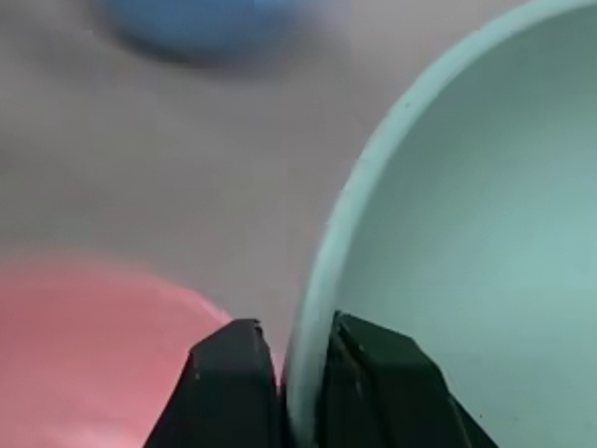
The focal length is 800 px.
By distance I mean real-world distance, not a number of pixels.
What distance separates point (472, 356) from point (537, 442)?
0.059 ft

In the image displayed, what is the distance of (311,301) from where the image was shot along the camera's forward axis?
83mm

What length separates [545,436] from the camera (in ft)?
0.415

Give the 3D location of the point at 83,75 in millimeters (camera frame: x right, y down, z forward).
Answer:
(-95, -65, 345)

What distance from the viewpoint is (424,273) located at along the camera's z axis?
0.117 m

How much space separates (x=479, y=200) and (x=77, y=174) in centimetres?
21.6

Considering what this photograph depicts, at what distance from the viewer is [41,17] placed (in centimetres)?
36.2

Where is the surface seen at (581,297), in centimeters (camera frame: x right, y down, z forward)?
(4.5, 1.2, 13.3)

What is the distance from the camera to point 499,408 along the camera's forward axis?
0.406 feet

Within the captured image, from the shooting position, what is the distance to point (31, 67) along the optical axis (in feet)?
1.108

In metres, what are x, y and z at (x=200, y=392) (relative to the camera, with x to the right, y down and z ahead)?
(-0.009, 0.016, 0.073)

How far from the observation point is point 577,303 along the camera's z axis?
133 mm

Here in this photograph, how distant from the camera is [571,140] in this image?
12.6cm

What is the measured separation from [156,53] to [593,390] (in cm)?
28.9

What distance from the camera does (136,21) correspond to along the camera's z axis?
352 mm
